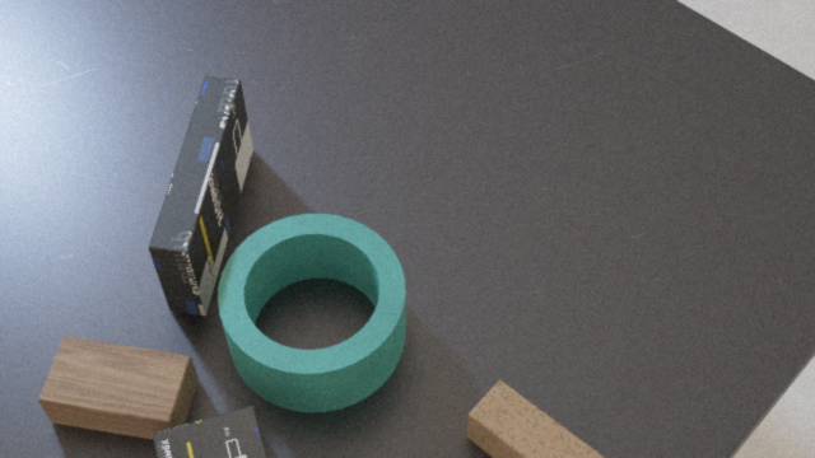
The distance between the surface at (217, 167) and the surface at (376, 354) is 5.8 inches.
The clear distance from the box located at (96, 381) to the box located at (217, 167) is 1.6 inches.
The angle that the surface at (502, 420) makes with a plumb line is 90 degrees.
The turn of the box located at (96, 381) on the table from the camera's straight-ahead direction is 80 degrees.
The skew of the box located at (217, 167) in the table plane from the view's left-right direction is 82 degrees.
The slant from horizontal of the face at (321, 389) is 90 degrees.
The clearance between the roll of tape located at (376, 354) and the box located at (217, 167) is 0.6 inches.
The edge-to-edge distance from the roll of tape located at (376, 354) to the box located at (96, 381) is 0.9 inches.
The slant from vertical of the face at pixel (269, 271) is 0 degrees.
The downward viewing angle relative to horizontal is 56 degrees.
